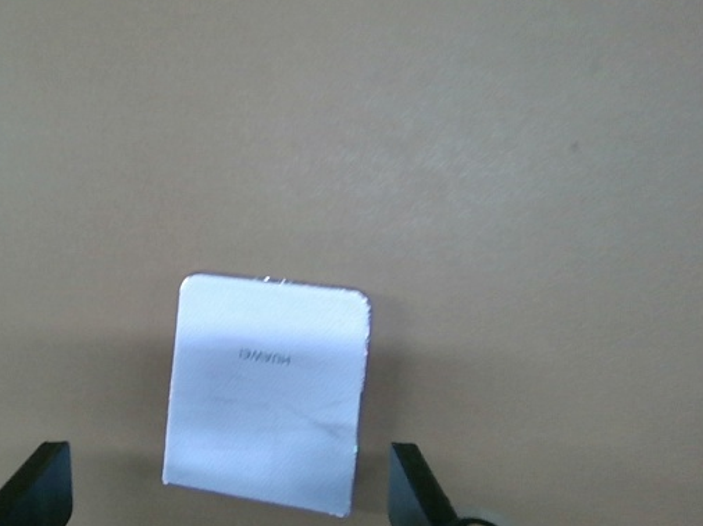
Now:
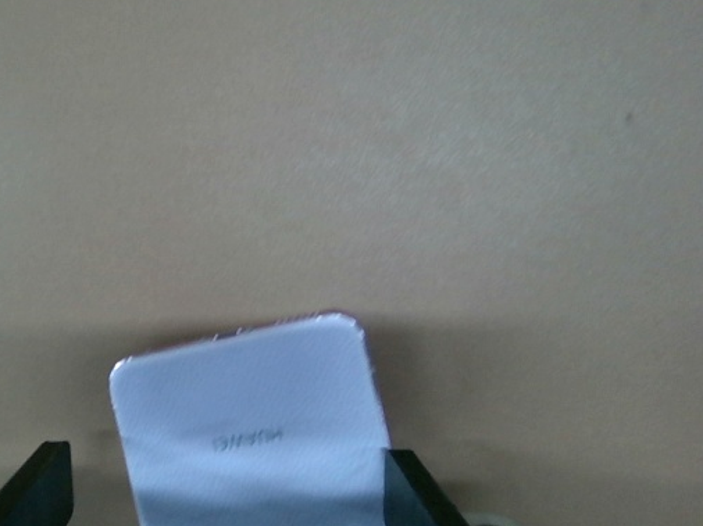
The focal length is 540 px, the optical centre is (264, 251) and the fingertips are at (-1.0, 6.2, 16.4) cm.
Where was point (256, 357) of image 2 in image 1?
[289, 303]
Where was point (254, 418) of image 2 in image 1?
[274, 344]
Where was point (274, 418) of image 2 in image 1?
[287, 348]
